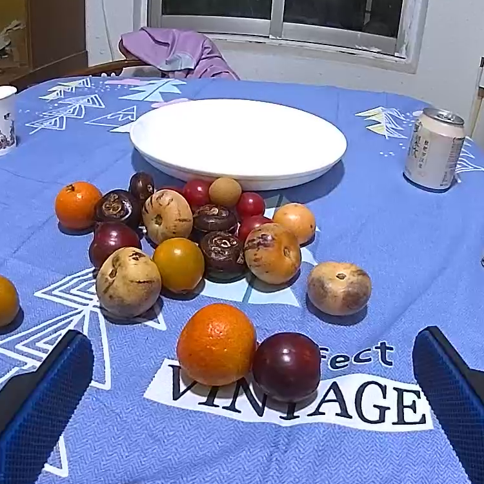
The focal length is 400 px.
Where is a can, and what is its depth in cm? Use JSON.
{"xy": [437, 139], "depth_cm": 41.9}
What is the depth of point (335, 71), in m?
1.493
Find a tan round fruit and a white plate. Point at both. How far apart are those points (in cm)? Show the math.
Tan round fruit: pixel (129, 282), depth ≈ 23.9 cm
White plate: pixel (254, 142), depth ≈ 50.8 cm
Difference across the image ≈ 16.0 cm
Depth difference = 50.8 - 23.9 = 26.9 cm
Straight-line distance = √(difference across the image² + depth difference²) = √(16.0² + 26.9²) = 31.3 cm
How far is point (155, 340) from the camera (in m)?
0.245
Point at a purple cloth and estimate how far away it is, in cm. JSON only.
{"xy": [175, 52], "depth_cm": 123.7}
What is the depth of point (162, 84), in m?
0.730
